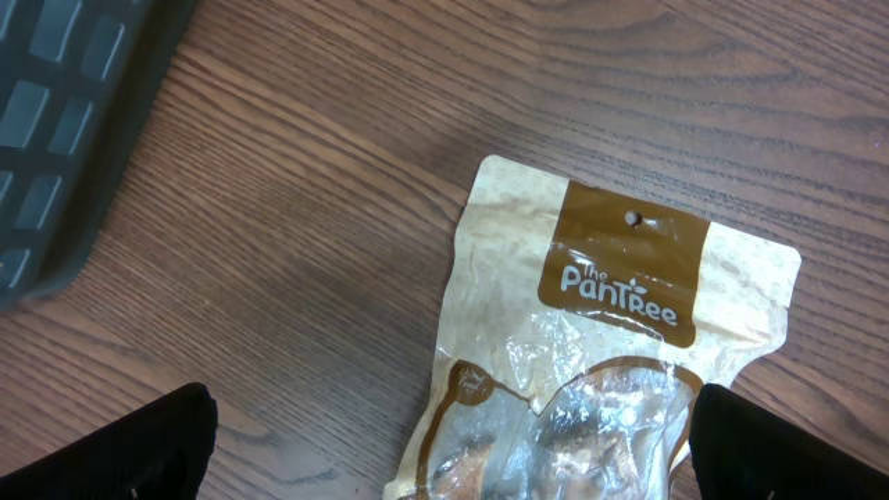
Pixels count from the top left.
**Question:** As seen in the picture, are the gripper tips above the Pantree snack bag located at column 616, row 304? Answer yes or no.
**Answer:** No.

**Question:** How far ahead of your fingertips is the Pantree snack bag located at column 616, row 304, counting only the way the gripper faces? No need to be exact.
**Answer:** 10 cm.

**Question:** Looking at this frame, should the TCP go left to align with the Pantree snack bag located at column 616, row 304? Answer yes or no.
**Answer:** No.

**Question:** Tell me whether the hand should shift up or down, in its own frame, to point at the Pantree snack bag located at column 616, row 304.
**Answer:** Down.

